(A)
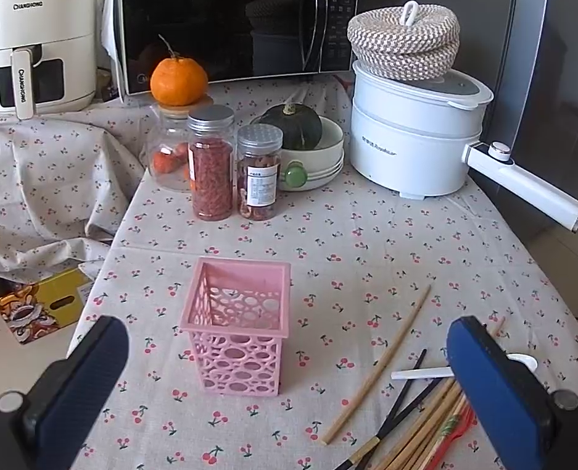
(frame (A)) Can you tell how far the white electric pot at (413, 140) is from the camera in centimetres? ~49.3cm
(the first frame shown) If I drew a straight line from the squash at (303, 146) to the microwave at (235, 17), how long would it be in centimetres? ~25.6cm
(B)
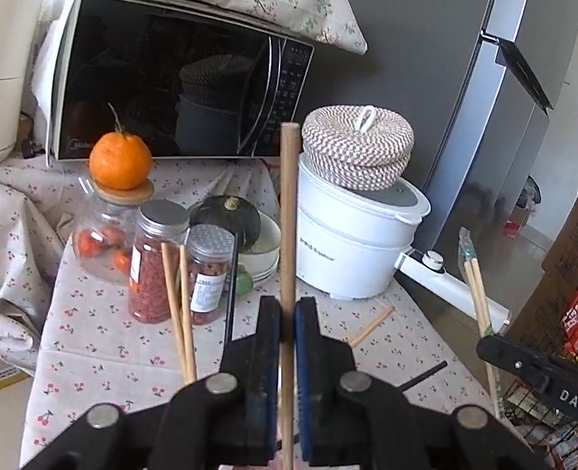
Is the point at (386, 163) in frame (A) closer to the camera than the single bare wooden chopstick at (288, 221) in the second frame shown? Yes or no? No
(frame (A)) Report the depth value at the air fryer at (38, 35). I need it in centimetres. ~44.1cm
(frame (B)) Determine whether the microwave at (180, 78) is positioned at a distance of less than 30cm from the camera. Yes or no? No
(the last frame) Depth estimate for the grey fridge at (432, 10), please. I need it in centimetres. ~61.7cm
